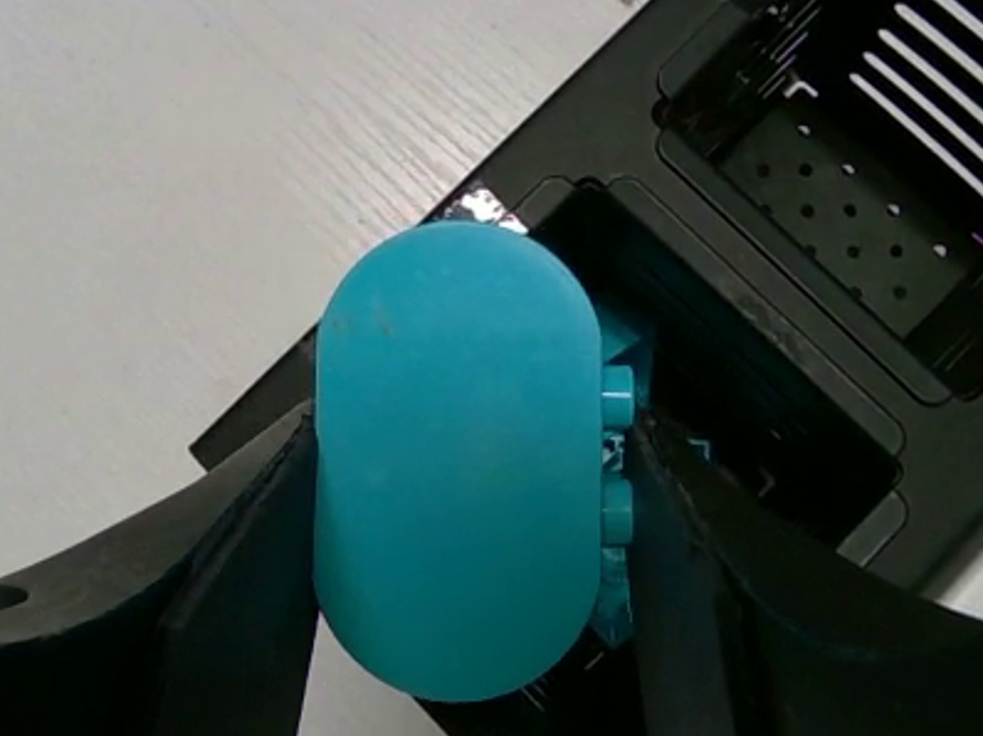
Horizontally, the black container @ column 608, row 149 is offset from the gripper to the right.
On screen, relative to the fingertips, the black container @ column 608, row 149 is higher.
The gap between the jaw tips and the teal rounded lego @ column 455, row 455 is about 0.022 m.
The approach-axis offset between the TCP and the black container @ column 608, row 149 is 0.054 m.
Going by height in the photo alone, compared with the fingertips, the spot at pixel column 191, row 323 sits higher.
